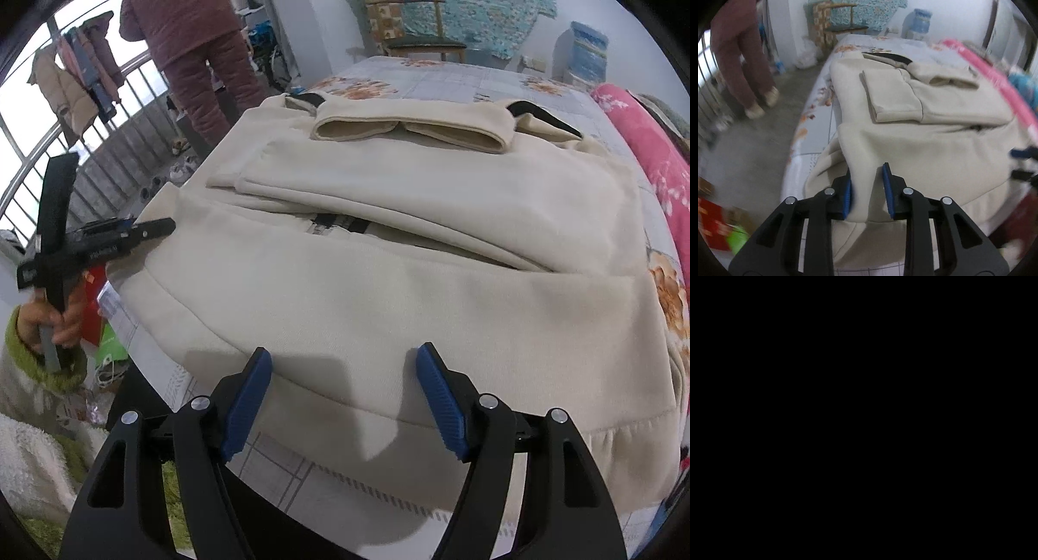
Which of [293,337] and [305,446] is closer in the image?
[305,446]

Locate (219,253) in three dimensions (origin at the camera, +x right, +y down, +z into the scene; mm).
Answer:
(-93, -24, 186)

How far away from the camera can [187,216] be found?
22.1 cm

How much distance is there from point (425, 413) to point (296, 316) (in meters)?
0.083

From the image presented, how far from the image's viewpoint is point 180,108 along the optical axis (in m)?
1.054

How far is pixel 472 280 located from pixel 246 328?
5.01 inches

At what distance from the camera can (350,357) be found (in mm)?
125

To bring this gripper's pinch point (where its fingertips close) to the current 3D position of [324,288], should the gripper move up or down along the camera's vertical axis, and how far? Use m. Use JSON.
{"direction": "up", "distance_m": 0.034}

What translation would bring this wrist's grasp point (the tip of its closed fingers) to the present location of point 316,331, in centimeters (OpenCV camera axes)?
(-1.5, -1.2, 0.6)

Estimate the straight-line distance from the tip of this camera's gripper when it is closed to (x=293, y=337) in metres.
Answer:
0.029

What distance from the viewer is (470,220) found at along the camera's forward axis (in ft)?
0.450

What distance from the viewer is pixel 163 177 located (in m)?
1.478

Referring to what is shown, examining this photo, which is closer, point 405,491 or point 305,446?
point 405,491

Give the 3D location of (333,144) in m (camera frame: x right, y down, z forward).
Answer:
(-0.008, -0.130, 0.222)

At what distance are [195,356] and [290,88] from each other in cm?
192.8

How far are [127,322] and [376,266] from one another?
0.244m

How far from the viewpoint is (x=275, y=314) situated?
0.145 meters

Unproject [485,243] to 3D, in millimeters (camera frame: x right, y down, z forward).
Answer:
(81, -23, 133)

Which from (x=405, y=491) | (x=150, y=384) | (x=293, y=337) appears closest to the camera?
(x=405, y=491)

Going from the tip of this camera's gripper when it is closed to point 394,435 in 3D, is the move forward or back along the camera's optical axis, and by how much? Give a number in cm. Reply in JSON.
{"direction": "back", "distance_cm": 2.6}

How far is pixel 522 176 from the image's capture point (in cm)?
14.9

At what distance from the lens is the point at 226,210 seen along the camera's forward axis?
20.7 cm

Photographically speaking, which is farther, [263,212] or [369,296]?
[263,212]

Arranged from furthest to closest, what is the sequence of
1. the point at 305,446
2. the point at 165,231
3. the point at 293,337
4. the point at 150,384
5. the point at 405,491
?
the point at 165,231 > the point at 150,384 > the point at 293,337 > the point at 305,446 > the point at 405,491

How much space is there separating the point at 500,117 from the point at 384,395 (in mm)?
246

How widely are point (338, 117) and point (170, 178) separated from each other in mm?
1774

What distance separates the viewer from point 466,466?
86 mm
